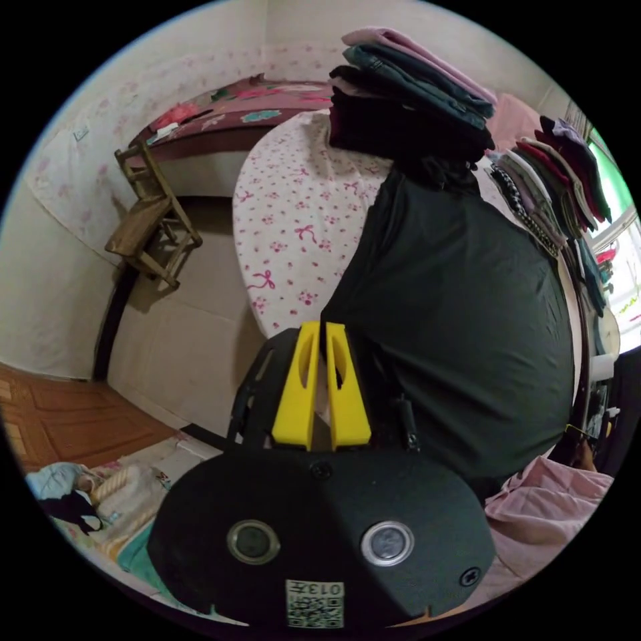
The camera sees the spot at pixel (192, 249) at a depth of 123.2 cm.
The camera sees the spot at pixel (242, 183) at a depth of 27.6 cm.
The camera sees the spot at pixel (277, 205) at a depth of 26.6 cm.
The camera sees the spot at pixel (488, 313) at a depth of 25.5 cm.
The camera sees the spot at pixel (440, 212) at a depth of 29.7 cm.
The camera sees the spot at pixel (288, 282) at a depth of 23.5 cm.
